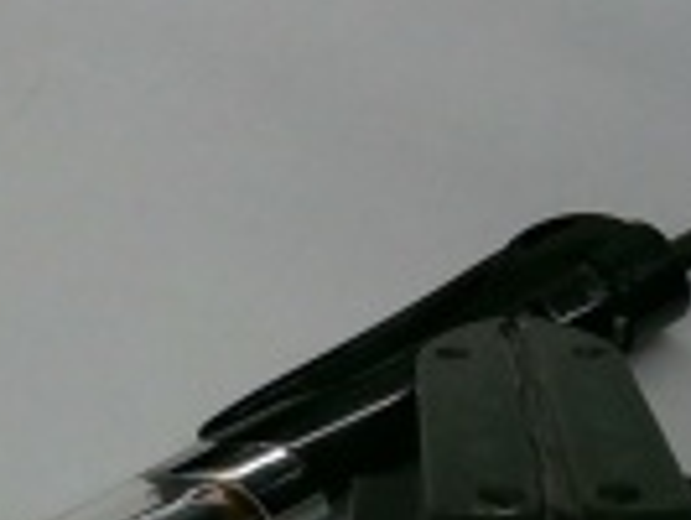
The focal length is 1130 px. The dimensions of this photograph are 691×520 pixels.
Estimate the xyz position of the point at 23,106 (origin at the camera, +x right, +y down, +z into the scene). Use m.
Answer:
(-0.037, -0.018, 0.135)

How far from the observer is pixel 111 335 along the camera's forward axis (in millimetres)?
120

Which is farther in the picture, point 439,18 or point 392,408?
point 439,18

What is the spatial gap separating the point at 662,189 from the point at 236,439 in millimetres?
57

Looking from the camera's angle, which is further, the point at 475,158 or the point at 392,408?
the point at 475,158

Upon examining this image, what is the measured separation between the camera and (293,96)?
0.444 ft

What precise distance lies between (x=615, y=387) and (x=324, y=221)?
4.9 cm

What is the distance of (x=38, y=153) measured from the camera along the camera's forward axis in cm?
13.2

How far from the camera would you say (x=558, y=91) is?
0.444 ft

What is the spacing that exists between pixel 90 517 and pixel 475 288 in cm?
4.2

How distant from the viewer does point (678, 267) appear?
0.12 m

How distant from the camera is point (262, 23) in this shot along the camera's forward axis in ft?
0.46

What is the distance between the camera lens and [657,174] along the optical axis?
0.424 ft

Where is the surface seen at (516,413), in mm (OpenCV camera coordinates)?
(13, 12, 84)

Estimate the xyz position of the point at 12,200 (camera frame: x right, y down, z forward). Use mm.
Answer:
(-37, -6, 129)

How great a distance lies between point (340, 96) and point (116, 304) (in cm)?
3.6

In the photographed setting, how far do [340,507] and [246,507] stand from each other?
0.02 meters

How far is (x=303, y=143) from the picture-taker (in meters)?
0.13

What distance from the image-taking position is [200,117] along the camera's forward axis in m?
0.13

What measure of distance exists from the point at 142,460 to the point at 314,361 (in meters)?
0.02
